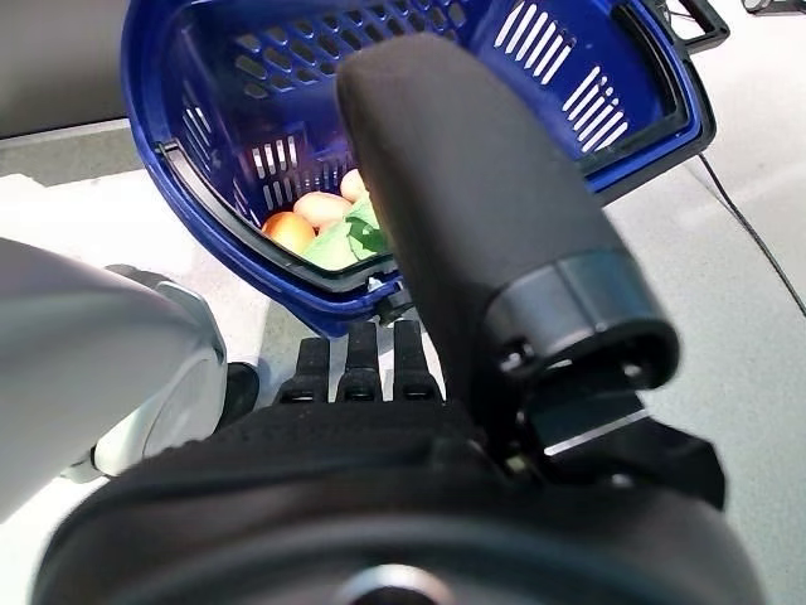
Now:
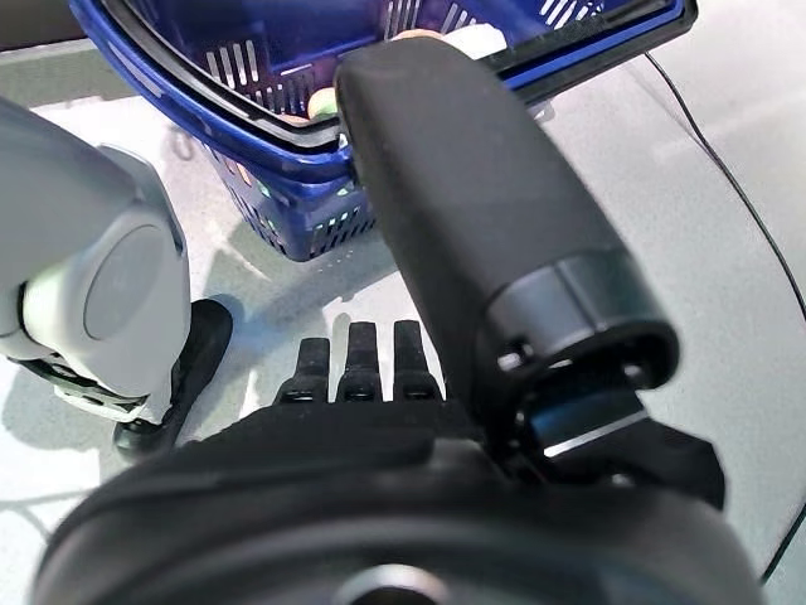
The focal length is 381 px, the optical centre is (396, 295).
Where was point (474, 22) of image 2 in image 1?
hidden
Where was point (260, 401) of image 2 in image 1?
hidden
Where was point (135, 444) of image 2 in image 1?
hidden
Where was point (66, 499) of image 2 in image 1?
hidden
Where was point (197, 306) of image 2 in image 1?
[229, 371]
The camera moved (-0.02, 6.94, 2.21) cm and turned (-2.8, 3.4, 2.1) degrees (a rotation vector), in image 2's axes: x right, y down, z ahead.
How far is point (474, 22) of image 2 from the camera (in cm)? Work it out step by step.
Match in image 1: hidden, so can't triangulate
Estimated depth ≈ 48.2 cm
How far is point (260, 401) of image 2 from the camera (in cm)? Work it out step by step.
Match in image 1: hidden, so can't triangulate
Estimated depth ≈ 48.1 cm
